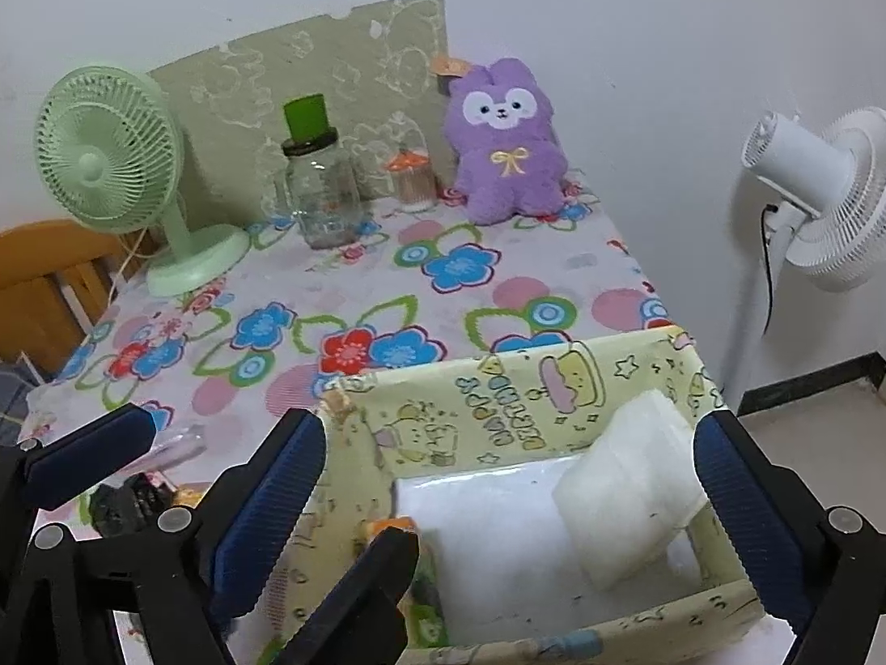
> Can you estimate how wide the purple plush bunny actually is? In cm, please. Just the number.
12.1
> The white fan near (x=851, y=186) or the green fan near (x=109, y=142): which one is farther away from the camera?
white fan
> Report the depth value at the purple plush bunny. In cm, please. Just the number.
58.3
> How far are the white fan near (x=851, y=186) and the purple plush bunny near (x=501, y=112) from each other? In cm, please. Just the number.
48.8
